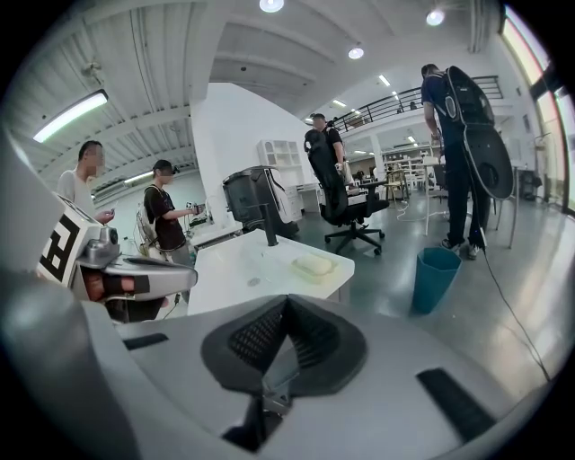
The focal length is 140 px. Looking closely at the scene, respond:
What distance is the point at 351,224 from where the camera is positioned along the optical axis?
129.0 cm

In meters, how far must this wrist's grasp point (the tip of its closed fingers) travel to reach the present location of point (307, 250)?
0.339

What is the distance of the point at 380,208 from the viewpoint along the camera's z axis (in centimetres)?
101.7

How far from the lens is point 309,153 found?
3.532ft

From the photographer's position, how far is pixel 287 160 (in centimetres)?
295.2

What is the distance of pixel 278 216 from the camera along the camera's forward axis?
1.704 m

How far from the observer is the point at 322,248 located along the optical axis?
1.416 meters

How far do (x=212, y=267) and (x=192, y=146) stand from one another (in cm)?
376.5

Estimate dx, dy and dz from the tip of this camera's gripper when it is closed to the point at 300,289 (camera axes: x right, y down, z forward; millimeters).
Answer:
(34, 82, 179)

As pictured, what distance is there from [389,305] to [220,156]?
2.970 meters

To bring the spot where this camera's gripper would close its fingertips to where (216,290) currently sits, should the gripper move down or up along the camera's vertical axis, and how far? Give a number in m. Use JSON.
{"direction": "down", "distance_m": 0.124}

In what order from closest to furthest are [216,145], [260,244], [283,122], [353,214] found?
[260,244] < [353,214] < [216,145] < [283,122]

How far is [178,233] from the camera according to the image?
1.137 metres

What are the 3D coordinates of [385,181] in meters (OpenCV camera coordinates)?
(0.763, -0.369, 0.898)

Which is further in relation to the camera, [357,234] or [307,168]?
[307,168]

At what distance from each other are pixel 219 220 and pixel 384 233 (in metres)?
2.038

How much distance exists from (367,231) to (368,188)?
21.14 inches

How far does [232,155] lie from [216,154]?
0.301 m

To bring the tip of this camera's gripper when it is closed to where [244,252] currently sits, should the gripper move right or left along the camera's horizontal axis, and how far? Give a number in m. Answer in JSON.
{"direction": "left", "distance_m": 0.186}

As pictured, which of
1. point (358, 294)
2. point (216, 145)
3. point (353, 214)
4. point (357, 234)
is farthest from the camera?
point (216, 145)

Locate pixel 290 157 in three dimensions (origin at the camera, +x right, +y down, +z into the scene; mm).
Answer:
(52, -1679, 2971)

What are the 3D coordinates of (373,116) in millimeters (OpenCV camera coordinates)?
(3216, -4278, 3748)

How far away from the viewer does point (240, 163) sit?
8.010ft

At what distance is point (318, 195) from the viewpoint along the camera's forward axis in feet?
10.172

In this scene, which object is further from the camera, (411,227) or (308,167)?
(308,167)

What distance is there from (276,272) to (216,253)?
1.365ft

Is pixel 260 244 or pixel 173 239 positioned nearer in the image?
pixel 260 244
